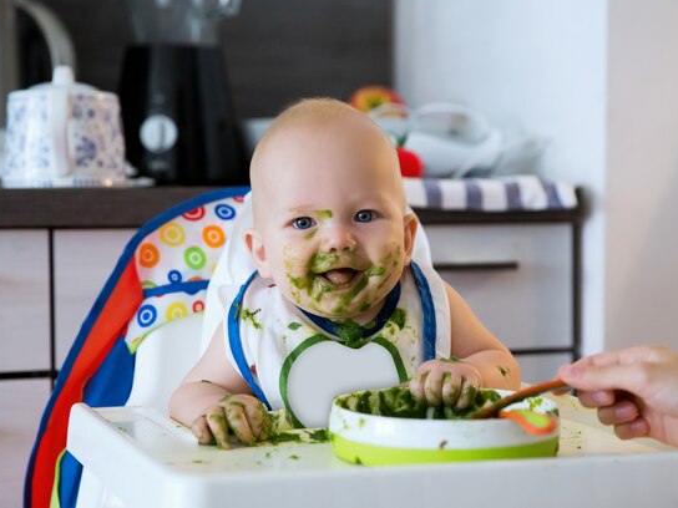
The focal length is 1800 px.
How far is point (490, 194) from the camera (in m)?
1.996
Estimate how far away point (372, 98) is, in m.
2.426
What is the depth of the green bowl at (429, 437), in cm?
105.8
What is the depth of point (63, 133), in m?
1.900
